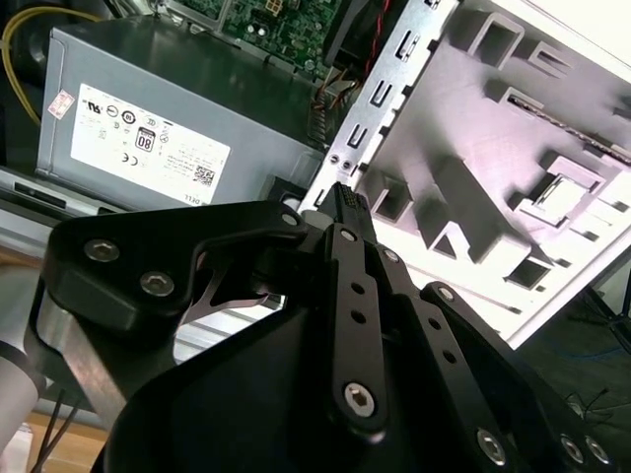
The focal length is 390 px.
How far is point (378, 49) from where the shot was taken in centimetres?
17.3

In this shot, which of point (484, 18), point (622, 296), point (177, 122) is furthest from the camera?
point (622, 296)

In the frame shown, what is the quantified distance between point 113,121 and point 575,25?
0.345m

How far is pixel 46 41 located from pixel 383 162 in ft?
0.993

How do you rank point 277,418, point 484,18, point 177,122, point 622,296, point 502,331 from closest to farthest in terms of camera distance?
point 277,418, point 177,122, point 484,18, point 502,331, point 622,296

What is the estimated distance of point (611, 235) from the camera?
0.413 m

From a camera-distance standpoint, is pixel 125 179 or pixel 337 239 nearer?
pixel 337 239

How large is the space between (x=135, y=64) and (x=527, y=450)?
210 millimetres

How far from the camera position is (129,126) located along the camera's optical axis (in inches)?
7.84

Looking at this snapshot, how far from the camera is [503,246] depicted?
248 millimetres

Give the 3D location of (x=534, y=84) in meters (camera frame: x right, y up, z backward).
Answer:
(0.186, 0.127, -0.327)

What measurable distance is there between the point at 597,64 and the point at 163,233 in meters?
0.379

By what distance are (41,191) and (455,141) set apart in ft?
1.049

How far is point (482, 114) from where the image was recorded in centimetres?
34.2

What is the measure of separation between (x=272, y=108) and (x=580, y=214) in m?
0.342

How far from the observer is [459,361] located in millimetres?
85

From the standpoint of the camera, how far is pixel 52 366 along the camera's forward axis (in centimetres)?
8.2

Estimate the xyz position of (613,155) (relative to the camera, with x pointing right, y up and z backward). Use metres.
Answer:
(0.258, 0.068, -0.333)

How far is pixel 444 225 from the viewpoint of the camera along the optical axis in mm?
361

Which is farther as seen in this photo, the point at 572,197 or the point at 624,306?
the point at 624,306

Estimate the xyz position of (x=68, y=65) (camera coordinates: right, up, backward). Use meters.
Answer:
(-0.117, 0.081, -0.184)

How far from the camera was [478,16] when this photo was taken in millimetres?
287

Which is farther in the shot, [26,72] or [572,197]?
[572,197]
